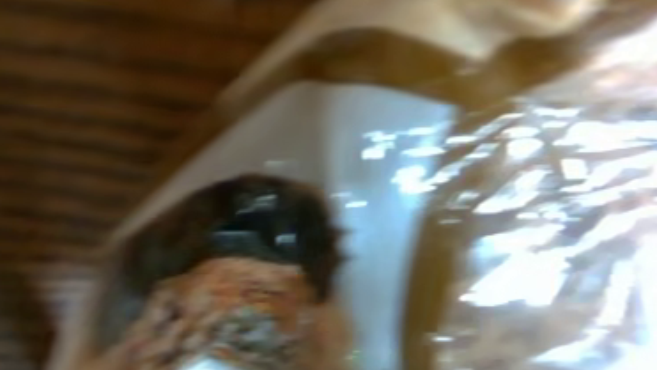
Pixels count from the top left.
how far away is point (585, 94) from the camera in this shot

3.4 inches.

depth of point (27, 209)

I'd estimate 3.1 inches.

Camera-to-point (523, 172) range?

Close to 3.2 inches.

